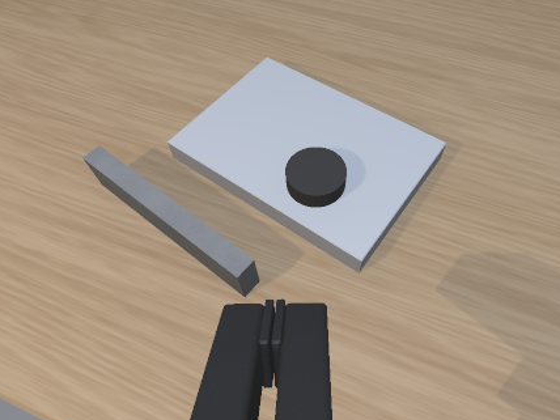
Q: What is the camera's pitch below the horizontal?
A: Roughly 57°
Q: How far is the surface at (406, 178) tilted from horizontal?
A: Roughly 0°
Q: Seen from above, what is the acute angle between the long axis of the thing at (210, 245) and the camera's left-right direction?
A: Roughly 40°
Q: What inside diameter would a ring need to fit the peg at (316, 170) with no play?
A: Roughly 3 cm
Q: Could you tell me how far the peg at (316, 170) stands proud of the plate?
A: Roughly 1 cm
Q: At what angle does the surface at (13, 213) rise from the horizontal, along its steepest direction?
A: Roughly 0°
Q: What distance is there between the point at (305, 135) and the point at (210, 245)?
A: Roughly 8 cm
